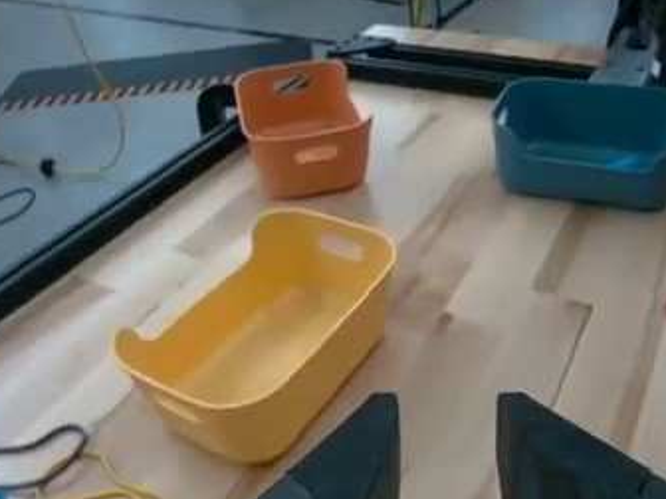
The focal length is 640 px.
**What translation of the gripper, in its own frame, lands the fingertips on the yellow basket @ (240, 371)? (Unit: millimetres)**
100 mm to the left; 111 mm down; 250 mm forward.

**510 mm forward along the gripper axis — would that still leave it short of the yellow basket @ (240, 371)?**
No.

